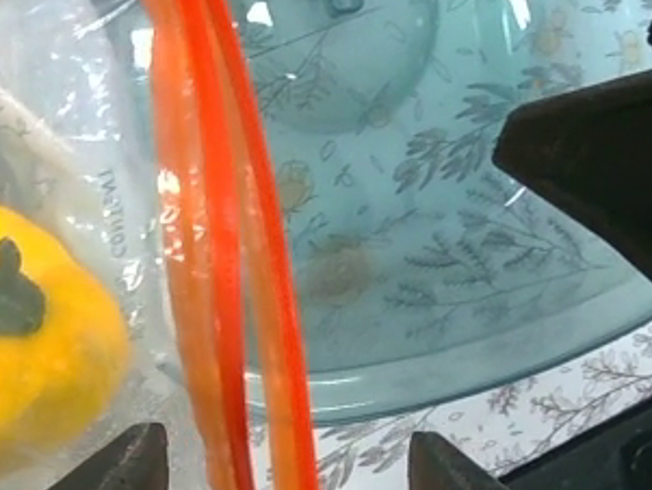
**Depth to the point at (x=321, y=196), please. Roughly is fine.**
around 336 mm

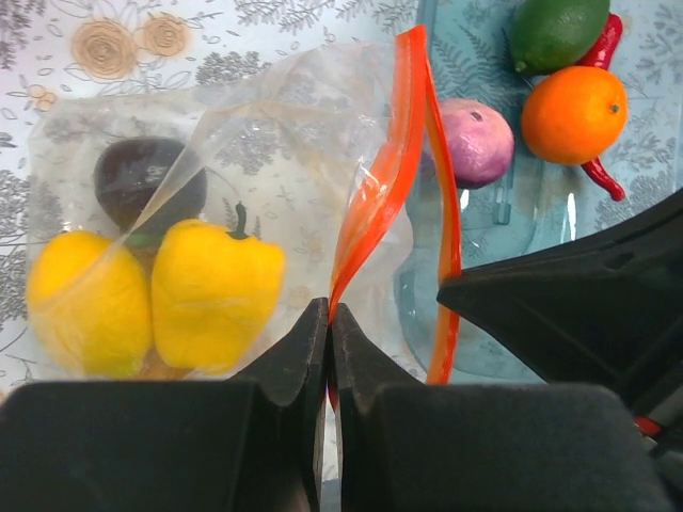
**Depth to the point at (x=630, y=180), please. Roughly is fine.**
around 418 mm

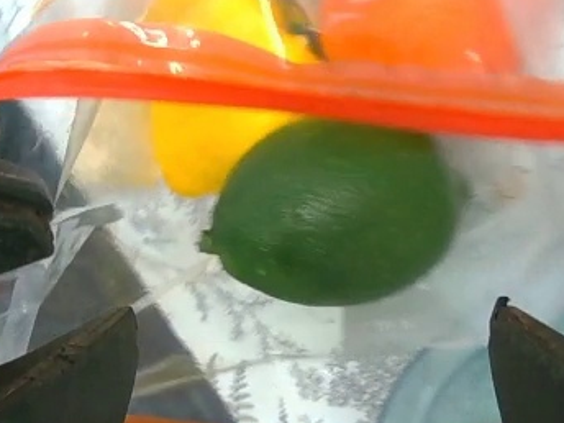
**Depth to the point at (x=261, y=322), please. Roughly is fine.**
around 345 mm

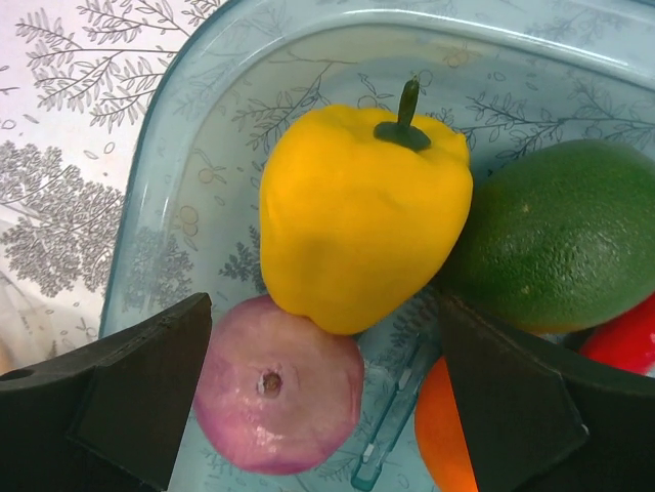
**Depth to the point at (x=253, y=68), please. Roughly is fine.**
around 184 mm

